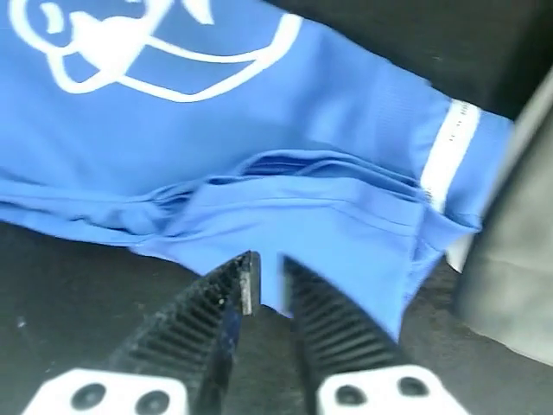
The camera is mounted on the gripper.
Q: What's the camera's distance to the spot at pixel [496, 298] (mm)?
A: 185
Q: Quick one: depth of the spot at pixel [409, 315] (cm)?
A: 22.8
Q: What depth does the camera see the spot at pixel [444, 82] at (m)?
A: 0.192
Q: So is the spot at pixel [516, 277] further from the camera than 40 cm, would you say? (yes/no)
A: no
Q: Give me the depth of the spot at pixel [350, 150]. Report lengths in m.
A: 0.179
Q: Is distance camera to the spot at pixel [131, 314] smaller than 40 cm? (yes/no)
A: yes
